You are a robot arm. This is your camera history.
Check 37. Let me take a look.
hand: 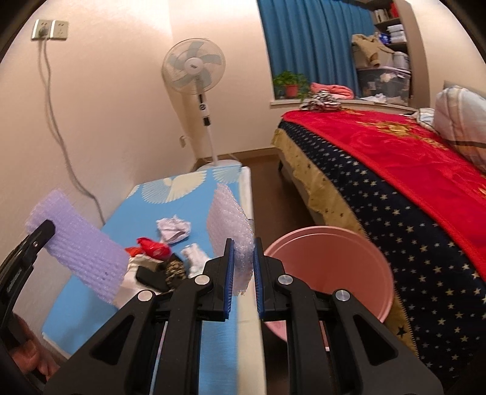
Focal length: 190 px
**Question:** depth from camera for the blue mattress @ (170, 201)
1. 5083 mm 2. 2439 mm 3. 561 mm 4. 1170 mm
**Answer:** 3

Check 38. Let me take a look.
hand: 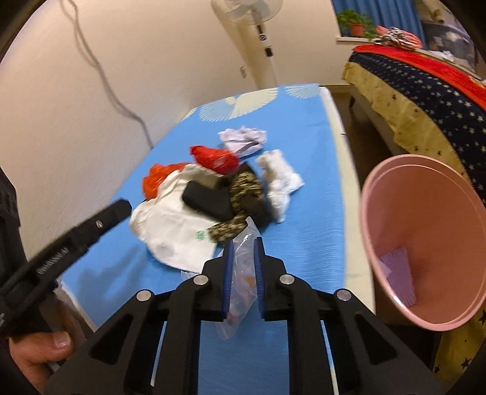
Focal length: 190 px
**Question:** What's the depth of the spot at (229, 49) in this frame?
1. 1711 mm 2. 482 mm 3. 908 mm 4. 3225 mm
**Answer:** 3

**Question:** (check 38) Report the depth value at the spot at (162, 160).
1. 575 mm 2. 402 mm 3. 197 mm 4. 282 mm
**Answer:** 2

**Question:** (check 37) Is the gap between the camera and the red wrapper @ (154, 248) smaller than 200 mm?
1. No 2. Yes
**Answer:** 1

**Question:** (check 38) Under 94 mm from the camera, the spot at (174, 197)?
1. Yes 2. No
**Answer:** 2

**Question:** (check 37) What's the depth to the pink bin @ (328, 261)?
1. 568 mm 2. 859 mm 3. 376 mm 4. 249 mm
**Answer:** 3

